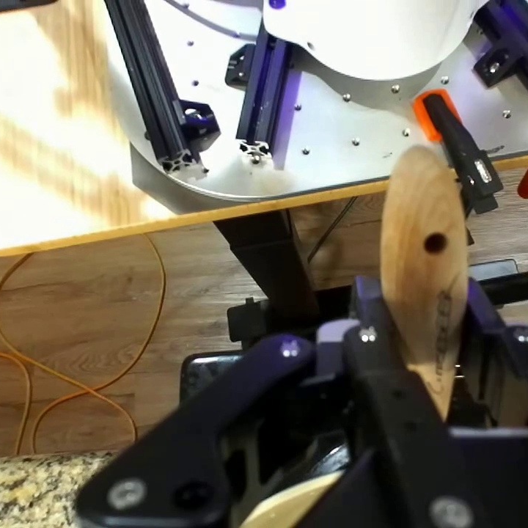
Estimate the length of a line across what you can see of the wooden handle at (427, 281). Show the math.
Real size ~ 2.3 cm
Opposite edges: (381, 283), (467, 281)
Size in pixels = sqrt((467 - 381)**2 + (283 - 281)**2) = 86 px
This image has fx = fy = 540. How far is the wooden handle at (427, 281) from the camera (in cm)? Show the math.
Distance from the camera = focal length * real size / size in pixels = 540 * 2.3 / 86 = 14.4 cm
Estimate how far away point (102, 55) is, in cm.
46.8
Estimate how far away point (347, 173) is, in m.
0.41
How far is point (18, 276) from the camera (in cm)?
137.0
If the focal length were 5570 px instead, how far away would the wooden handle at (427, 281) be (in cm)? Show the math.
Distance from the camera = focal length * real size / size in pixels = 5570 * 2.3 / 86 = 149.0 cm
